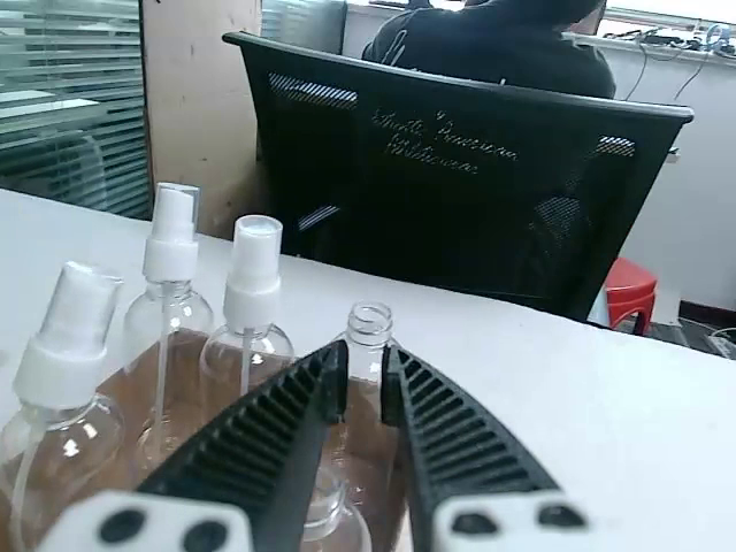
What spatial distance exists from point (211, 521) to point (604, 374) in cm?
41.1

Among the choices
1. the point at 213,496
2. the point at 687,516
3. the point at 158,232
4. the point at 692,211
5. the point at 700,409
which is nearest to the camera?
the point at 213,496

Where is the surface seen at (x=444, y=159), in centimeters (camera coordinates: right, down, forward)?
(7.5, -13.0, 57.5)

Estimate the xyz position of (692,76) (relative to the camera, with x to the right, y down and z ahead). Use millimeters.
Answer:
(1153, -731, 1896)

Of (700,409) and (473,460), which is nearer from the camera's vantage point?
(473,460)

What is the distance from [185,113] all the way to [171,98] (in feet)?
0.22

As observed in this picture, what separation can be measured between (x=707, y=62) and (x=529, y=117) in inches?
71.61

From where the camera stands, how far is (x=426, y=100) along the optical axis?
532 mm

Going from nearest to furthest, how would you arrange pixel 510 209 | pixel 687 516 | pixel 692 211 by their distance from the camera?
pixel 687 516 < pixel 510 209 < pixel 692 211

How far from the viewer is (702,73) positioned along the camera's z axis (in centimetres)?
188.2

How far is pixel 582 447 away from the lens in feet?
1.13

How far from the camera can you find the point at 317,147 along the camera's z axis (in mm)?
608

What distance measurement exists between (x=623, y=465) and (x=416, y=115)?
381mm

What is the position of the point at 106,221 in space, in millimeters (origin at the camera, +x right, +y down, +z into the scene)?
(-278, -57, 535)

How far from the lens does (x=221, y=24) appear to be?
4.357ft

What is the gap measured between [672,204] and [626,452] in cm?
207.2

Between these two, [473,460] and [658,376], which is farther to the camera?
[658,376]

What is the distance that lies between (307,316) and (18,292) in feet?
0.72

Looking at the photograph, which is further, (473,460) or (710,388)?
(710,388)

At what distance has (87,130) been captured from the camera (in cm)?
110.2

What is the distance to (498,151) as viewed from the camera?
54.8 cm

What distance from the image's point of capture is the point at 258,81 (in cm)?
57.7

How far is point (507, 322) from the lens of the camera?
1.559ft
